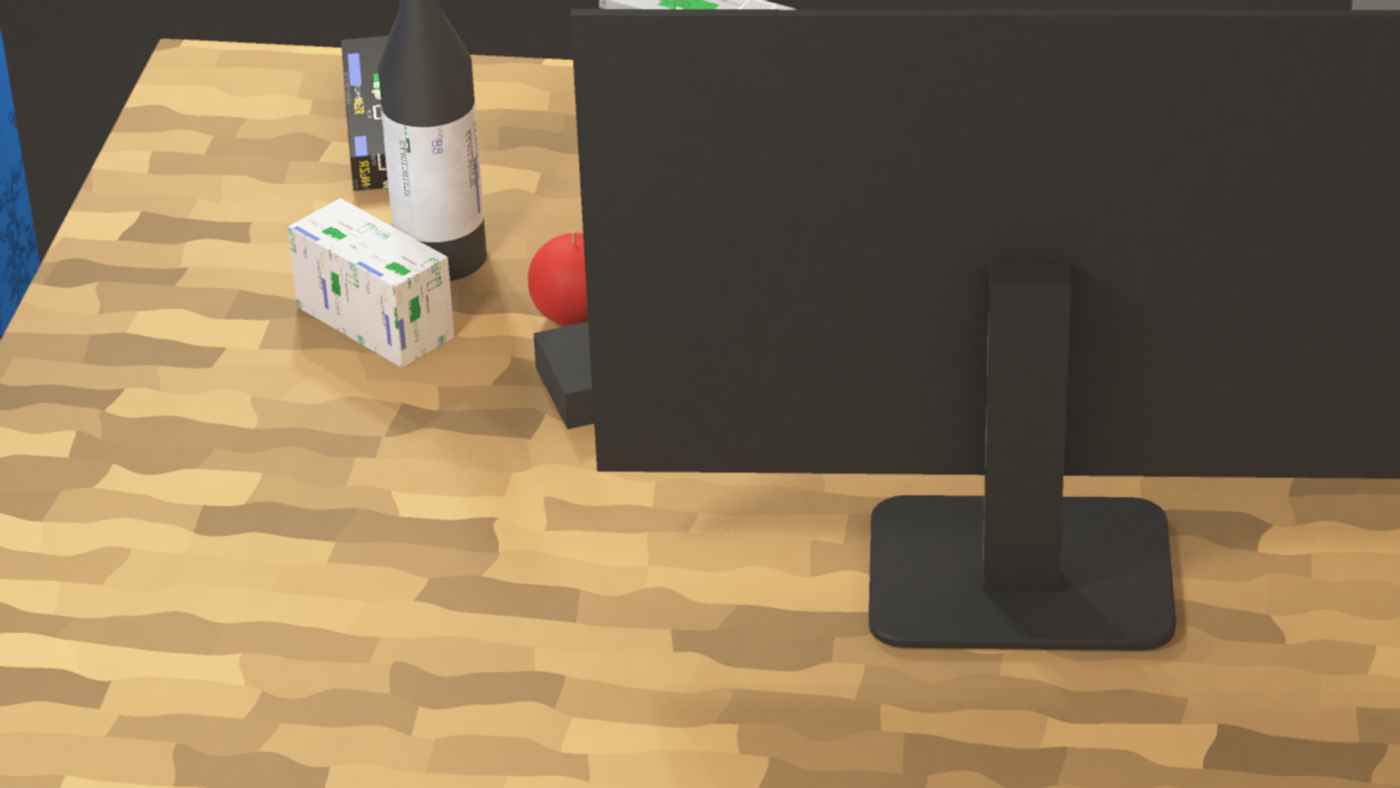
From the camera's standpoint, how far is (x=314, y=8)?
4.60m

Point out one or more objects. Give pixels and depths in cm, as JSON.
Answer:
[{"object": "monitor", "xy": [995, 277], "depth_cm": 244.4}]

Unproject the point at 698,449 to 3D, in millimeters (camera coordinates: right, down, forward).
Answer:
(-1, 40, 2568)

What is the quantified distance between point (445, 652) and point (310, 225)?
1.531ft

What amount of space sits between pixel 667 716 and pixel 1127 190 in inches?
19.17

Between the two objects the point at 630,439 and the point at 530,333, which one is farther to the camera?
the point at 530,333

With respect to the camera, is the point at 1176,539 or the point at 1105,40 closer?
the point at 1105,40

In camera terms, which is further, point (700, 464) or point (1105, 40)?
point (700, 464)

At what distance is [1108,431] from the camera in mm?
2539

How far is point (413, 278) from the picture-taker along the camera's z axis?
2826mm

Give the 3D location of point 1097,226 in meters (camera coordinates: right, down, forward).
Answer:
(0.270, -0.114, 2.438)

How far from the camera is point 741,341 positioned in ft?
8.24

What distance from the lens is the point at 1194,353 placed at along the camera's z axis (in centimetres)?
249.6

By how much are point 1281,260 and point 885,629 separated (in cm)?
38.9

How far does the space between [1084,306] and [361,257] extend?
652 millimetres

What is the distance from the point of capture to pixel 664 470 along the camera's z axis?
8.469ft

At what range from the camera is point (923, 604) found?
8.489 ft

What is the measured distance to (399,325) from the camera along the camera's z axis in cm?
283.7
